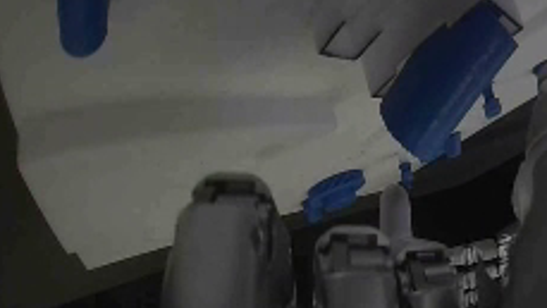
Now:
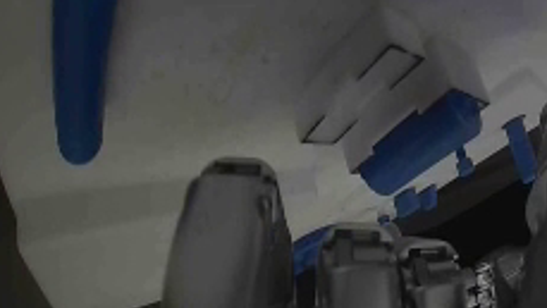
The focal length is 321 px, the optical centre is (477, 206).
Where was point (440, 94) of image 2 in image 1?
[472, 4]
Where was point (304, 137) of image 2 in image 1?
[323, 47]
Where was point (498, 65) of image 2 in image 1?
out of view
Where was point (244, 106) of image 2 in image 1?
[259, 9]
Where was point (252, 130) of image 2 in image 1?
[266, 40]
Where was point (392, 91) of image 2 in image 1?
out of view
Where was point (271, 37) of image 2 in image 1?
out of view
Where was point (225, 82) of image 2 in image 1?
out of view
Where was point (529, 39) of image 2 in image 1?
out of view
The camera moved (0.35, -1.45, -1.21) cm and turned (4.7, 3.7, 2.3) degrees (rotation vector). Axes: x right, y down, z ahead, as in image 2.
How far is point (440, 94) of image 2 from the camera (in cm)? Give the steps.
Same point in image 1: (472, 4)
Lens distortion: too large to triangulate
Depth ≈ 12.9 cm
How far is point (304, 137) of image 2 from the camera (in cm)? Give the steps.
Same point in image 1: (323, 47)
Lens distortion: too large to triangulate
Depth ≈ 12.0 cm
